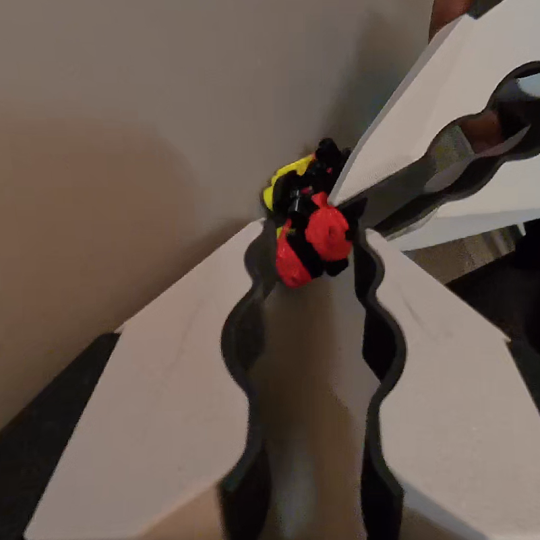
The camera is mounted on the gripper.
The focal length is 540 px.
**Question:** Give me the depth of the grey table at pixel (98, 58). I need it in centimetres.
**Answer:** 13.9 cm

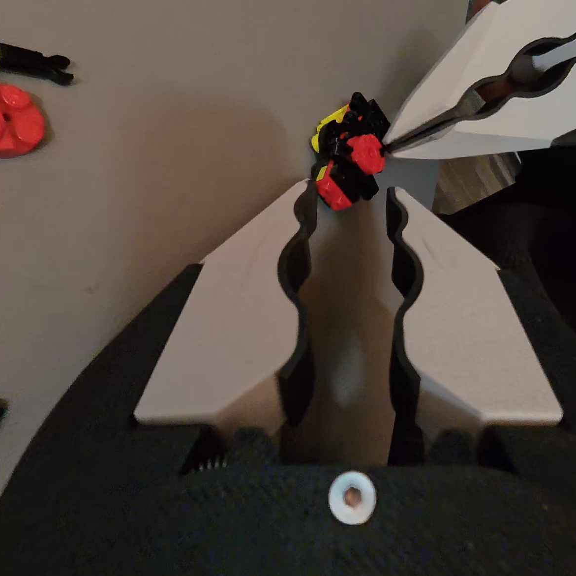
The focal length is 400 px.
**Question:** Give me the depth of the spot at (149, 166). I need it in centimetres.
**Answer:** 11.6 cm

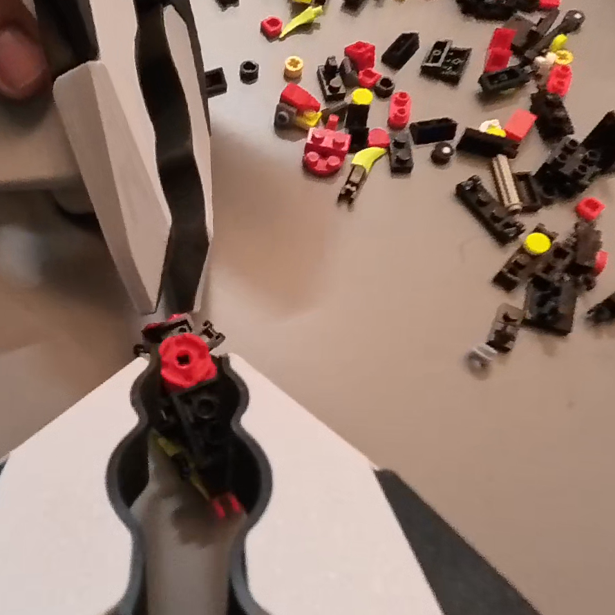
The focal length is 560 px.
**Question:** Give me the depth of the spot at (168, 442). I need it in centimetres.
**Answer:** 16.3 cm

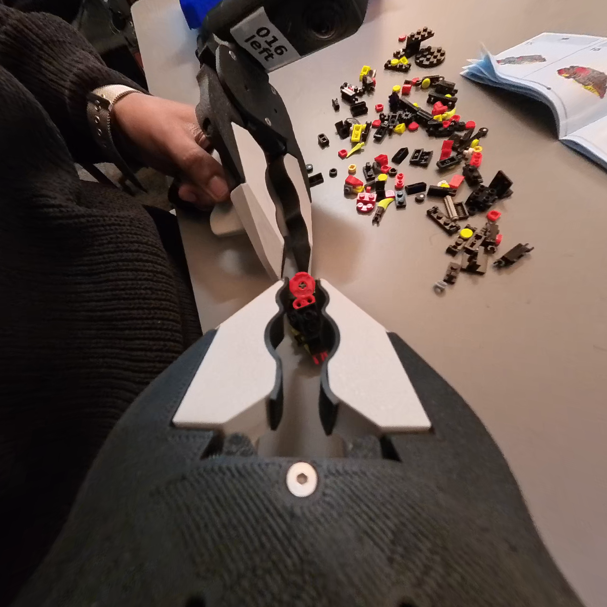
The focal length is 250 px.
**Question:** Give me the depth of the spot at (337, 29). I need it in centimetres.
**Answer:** 15.9 cm

